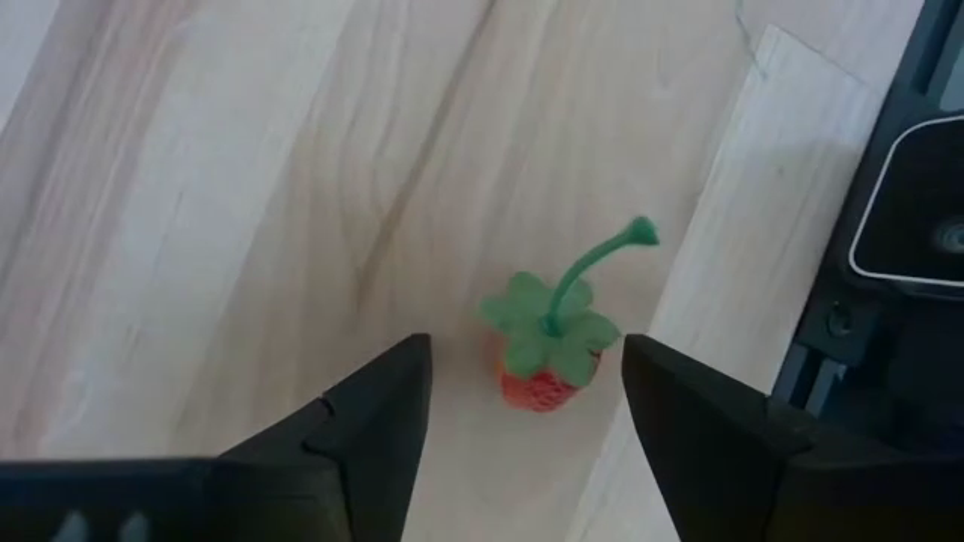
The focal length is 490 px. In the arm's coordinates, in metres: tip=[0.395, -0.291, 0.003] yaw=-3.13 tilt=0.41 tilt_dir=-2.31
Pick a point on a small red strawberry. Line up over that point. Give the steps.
Small red strawberry: pixel (541, 386)
Spot straight below the gripper: (531, 361)
Error right in the image ≈ 0.000 m
Error up in the image ≈ -0.004 m
Image right, in the arm's axes = (cos(yaw), sin(yaw)) = (cos(-3.13), sin(-3.13)) = (-1.000, -0.012)
Image up, in the arm's axes = (-sin(yaw), cos(yaw)) = (0.012, -1.000)
Move = error right * image right + error up * image up = 0.000 * (-1.000, -0.012) + (-0.004) * (0.012, -1.000) = (0.000, 0.004) m
Target = tip + move = (0.395, -0.291) + (0.000, 0.004) = (0.395, -0.287) m
Length of the move = sqrt(0.000^2 + 0.004^2) = 0.004 m
Lined up before moving (within 0.02 m)? 0.004 < 0.02, so yes
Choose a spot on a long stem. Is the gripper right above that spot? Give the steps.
Long stem: pixel (589, 256)
Spot straight below the gripper: (531, 361)
Error right in the image ≈ 0.016 m
Error up in the image ≈ 0.023 m
Image right, in the arm's axes = (cos(yaw), sin(yaw)) = (cos(-3.13), sin(-3.13)) = (-1.000, -0.012)
Image up, in the arm's axes = (-sin(yaw), cos(yaw)) = (0.012, -1.000)
Move = error right * image right + error up * image up = 0.016 * (-1.000, -0.012) + 0.023 * (0.012, -1.000) = (-0.016, -0.023) m
Target = tip + move = (0.395, -0.291) + (-0.016, -0.023) = (0.379, -0.314) m
Length of the move = sqrt((-0.016)^2 + (-0.023)^2) = 0.028 m
Lined up (within 0.02 m)? 0.028 >= 0.02, so no
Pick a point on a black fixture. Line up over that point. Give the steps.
Black fixture: pixel (904, 197)
Spot straight below the gripper: (531, 361)
Error right in the image ≈ 0.092 m
Error up in the image ≈ 0.037 m
Image right, in the arm's axes = (cos(yaw), sin(yaw)) = (cos(-3.13), sin(-3.13)) = (-1.000, -0.012)
Image up, in the arm's axes = (-sin(yaw), cos(yaw)) = (0.012, -1.000)
Move = error right * image right + error up * image up = 0.092 * (-1.000, -0.012) + 0.037 * (0.012, -1.000) = (-0.092, -0.038) m
Target = tip + move = (0.395, -0.291) + (-0.092, -0.038) = (0.303, -0.329) m
Length of the move = sqrt((-0.092)^2 + (-0.038)^2) = 0.100 m
Lined up before moving (within 0.02 m)? 0.100 >= 0.02, so no
